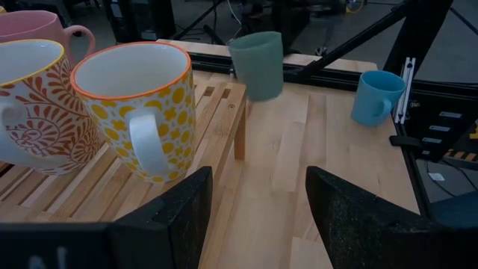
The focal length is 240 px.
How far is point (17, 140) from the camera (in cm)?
18.8
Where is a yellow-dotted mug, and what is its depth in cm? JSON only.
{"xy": [131, 81], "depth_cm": 20.7}
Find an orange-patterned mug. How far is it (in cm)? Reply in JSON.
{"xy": [48, 134], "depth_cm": 19.8}
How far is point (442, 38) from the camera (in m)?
2.846
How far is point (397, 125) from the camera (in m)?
0.552
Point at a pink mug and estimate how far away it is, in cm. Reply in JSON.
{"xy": [32, 21], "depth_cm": 29.1}
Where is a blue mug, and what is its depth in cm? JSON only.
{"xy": [377, 92], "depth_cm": 47.8}
